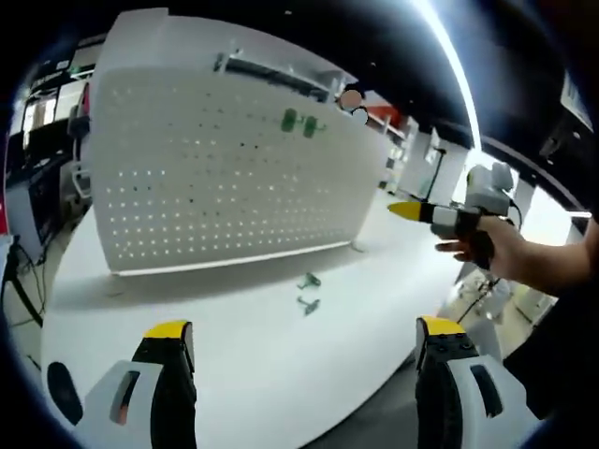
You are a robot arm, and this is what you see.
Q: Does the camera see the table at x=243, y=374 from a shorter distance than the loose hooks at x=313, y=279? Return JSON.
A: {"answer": true}
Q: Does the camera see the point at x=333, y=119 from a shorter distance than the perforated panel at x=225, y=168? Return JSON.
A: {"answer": false}
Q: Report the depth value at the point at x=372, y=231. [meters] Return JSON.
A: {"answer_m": 0.833}
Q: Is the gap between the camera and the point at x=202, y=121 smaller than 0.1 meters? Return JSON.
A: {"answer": false}
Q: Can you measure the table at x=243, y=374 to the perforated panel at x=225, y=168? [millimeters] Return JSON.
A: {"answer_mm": 327}
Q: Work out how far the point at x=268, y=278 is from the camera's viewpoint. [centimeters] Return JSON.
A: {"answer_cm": 41.9}
